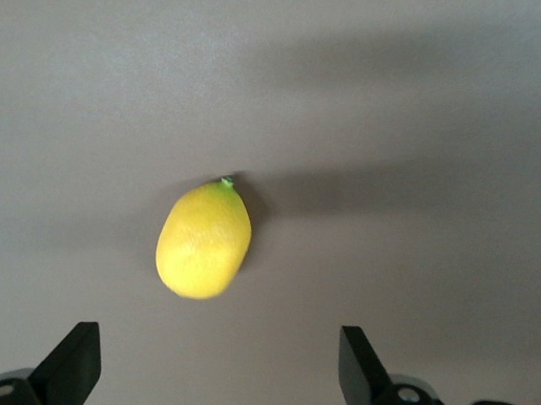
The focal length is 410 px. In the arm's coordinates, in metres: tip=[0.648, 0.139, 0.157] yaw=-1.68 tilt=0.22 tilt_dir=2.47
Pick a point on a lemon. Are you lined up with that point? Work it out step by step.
Lemon: at (206, 234)
Where the gripper would land: (253, 226)
Error right in the picture ≈ -0.029 m
Error up in the picture ≈ 0.003 m
Picture right, in the arm's axes = (cos(yaw), sin(yaw)) = (cos(-1.68), sin(-1.68)) = (-0.109, -0.994)
Picture up, in the arm's axes = (-sin(yaw), cos(yaw)) = (0.994, -0.109)
Move = error right * picture right + error up * picture up = -0.029 * (-0.109, -0.994) + 0.003 * (0.994, -0.109) = (0.006, 0.028) m
Target = tip + move = (0.648, 0.139) + (0.006, 0.028) = (0.654, 0.167) m
Length of the move = sqrt(0.006^2 + 0.028^2) = 0.029 m
Lined up (within 0.02 m)? 0.029 >= 0.02, so no
